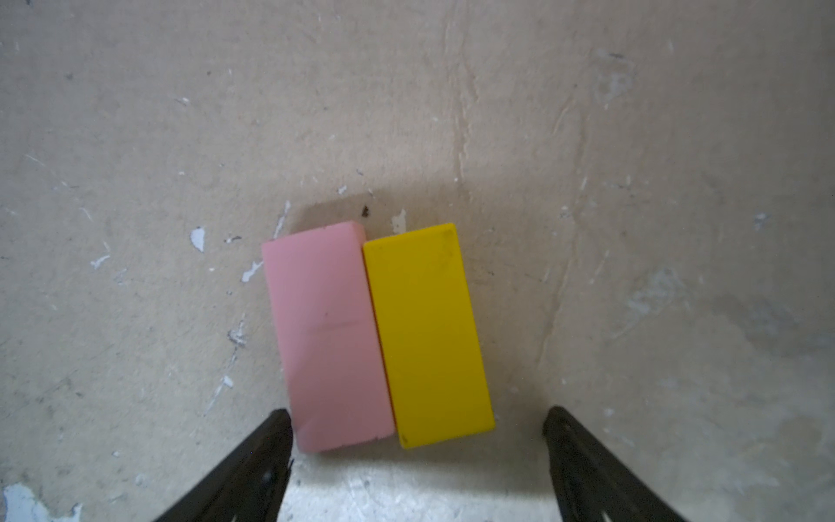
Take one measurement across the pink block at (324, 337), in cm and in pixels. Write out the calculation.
Physical size ≈ 3.0 cm
Edges: (278, 346), (376, 328)
Apparent size = √((376 - 278)² + (346 - 328)²) = 100 px
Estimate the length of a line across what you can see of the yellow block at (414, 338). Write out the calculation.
Physical size ≈ 2.8 cm
Edges: (381, 345), (475, 326)
Apparent size = √((475 - 381)² + (345 - 326)²) = 96 px
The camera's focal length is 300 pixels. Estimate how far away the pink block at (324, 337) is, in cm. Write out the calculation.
Distance from the camera = focal length · physical size / apparent size = 300 · 3.0 / 100 = 9.0 cm
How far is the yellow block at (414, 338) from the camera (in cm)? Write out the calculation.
Distance from the camera = focal length · physical size / apparent size = 300 · 2.8 / 96 = 8.8 cm
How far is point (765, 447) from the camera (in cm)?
9.6
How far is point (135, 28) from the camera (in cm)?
10.7
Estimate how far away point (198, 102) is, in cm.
10.6
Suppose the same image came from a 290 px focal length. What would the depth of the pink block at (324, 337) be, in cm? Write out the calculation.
Distance from the camera = focal length · physical size / apparent size = 290 · 3.0 / 100 = 8.7 cm
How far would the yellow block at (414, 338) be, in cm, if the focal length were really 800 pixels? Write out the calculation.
Distance from the camera = focal length · physical size / apparent size = 800 · 2.8 / 96 = 23.3 cm
